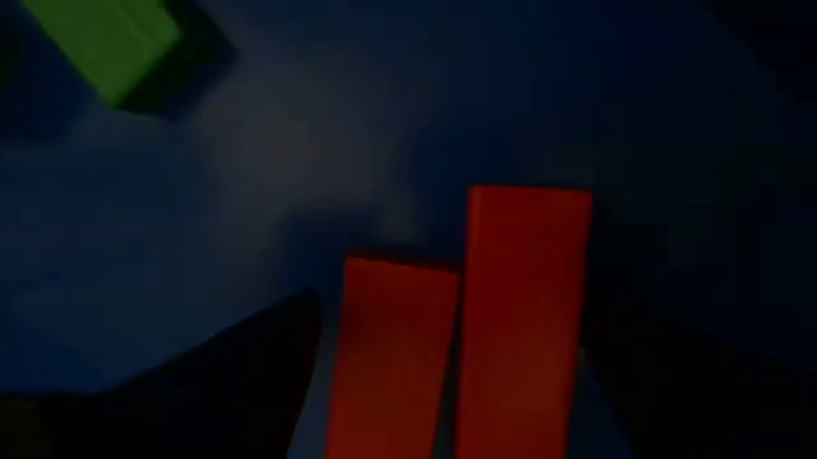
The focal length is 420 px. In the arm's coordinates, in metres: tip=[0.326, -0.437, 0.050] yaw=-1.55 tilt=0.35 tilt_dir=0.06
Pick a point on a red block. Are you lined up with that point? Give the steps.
Red block: pixel (529, 222)
Going straight down, the gripper lands at: (451, 301)
Gap right in the picture: about 0.017 m
Gap up in the picture: about 0.021 m
Picture right, in the arm's axes = (cos(yaw), sin(yaw)) = (cos(-1.55), sin(-1.55)) = (0.021, -1.000)
Picture up, in the arm's axes = (-sin(yaw), cos(yaw)) = (1.000, 0.021)
Move = gap right * picture right + gap up * picture up = 0.017 * (0.021, -1.000) + 0.021 * (1.000, 0.021) = (0.021, -0.017) m
New position = tip + move = (0.326, -0.437) + (0.021, -0.017) = (0.347, -0.454) m
Length of the move = sqrt(0.021^2 + (-0.017)^2) = 0.027 m
Lined up (within 0.02 m)? 0.027 >= 0.02, so no
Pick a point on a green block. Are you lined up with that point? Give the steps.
Green block: pixel (115, 36)
Going straight down, the gripper lands at: (451, 301)
Gap right in the picture: about -0.087 m
Gap up in the picture: about 0.068 m
Picture right, in the arm's axes = (cos(yaw), sin(yaw)) = (cos(-1.55), sin(-1.55)) = (0.021, -1.000)
Picture up, in the arm's axes = (-sin(yaw), cos(yaw)) = (1.000, 0.021)
Move = gap right * picture right + gap up * picture up = -0.087 * (0.021, -1.000) + 0.068 * (1.000, 0.021) = (0.066, 0.088) m
New position = tip + move = (0.326, -0.437) + (0.066, 0.088) = (0.392, -0.349) m
Length of the move = sqrt(0.066^2 + 0.088^2) = 0.110 m
Lined up (within 0.02 m)? 0.110 >= 0.02, so no
